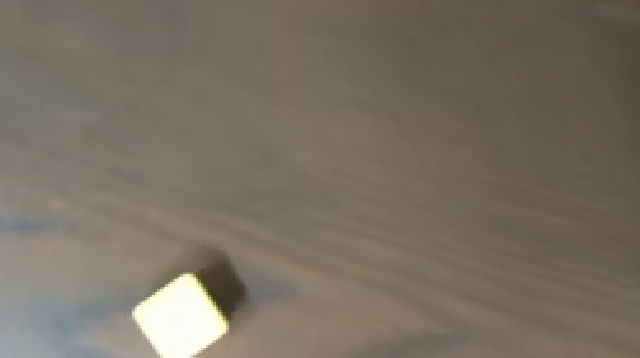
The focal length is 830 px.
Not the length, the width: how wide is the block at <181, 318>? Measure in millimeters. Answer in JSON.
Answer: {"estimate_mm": 32}
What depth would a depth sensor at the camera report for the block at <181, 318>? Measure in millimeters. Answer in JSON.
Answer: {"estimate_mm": 351}
